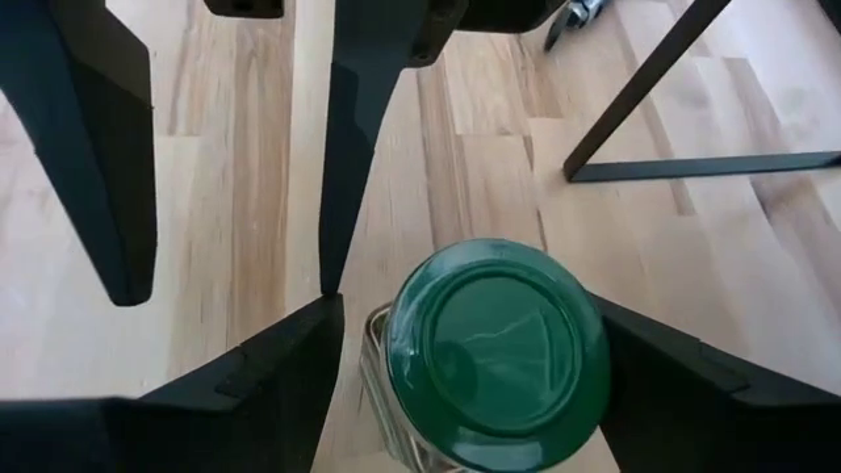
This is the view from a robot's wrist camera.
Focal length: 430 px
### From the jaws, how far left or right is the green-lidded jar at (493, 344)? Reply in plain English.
The sideways correction needed to align the end effector with the green-lidded jar at (493, 344) is 0.4 cm right.

